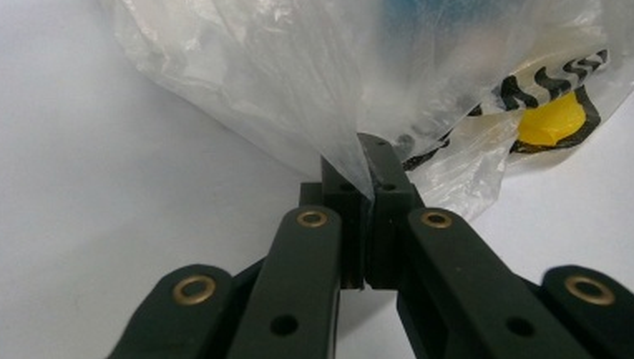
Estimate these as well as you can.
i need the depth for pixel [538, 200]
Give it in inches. 5.3
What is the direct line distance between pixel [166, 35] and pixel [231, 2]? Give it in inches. 1.0
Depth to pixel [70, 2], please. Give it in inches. 5.3
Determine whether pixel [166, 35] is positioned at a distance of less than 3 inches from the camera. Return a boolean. False
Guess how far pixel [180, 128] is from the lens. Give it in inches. 4.6
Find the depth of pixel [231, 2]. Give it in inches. 5.0
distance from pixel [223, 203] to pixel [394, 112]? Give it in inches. 2.5
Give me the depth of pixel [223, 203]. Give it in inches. 4.3
